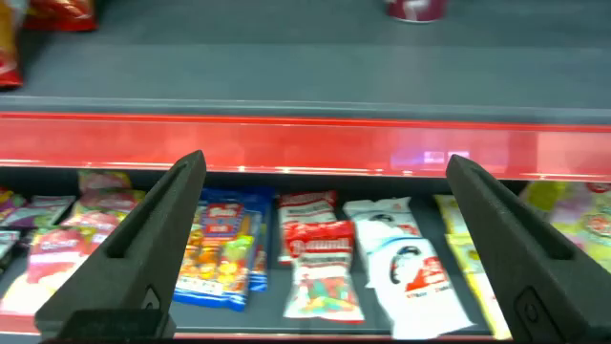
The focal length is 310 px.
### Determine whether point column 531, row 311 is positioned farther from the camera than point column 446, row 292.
no

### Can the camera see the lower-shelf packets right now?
yes

